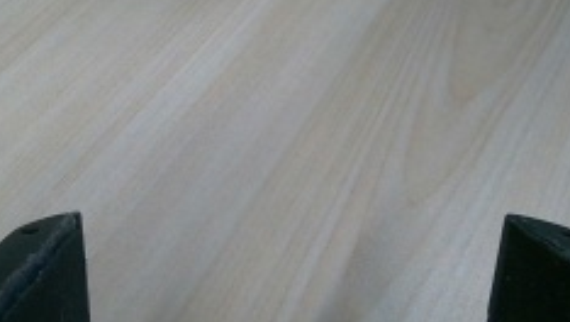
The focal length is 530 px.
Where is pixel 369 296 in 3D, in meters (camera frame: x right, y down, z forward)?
(0.021, 0.035, 0.135)

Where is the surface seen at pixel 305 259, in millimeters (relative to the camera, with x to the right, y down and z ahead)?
(5, 26, 137)

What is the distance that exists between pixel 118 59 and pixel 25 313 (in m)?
0.108

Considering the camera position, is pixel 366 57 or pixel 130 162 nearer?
pixel 130 162

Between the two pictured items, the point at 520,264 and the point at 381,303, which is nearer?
the point at 520,264

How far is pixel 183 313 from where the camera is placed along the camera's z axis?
124 mm

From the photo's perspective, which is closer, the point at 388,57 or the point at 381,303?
the point at 381,303

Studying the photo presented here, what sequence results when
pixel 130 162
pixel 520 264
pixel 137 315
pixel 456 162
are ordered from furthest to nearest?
1. pixel 456 162
2. pixel 130 162
3. pixel 137 315
4. pixel 520 264

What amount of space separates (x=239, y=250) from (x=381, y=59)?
0.083 m

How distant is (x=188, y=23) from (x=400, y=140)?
7.6 cm

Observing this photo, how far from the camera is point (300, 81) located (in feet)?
0.550

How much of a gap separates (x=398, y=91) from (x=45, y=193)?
4.33 inches

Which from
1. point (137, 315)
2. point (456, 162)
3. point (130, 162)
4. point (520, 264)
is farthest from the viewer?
point (456, 162)

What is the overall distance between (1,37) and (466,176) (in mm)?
144

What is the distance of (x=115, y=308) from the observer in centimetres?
12.1

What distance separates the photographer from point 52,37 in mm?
159

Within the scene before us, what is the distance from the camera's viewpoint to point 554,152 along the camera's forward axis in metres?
0.172

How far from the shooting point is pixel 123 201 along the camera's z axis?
0.136m

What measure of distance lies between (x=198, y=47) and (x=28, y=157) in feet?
0.202

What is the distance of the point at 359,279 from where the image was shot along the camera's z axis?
0.137 meters

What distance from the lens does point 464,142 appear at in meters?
0.167

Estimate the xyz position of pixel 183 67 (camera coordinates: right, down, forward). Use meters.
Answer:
(-0.031, -0.028, 0.162)

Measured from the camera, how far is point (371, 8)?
0.190 metres
